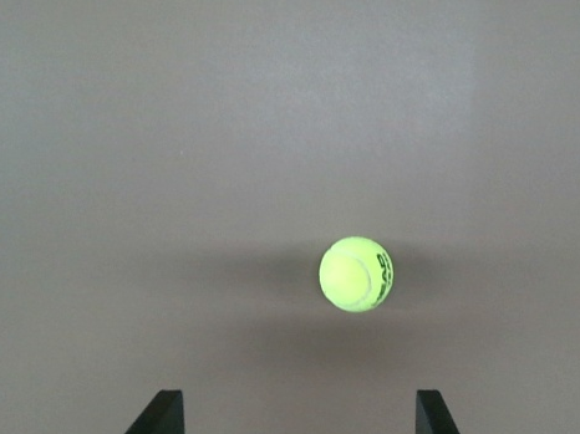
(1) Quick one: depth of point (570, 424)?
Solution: 445 millimeters
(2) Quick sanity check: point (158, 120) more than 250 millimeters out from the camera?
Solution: yes
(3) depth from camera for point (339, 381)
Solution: 468 millimeters
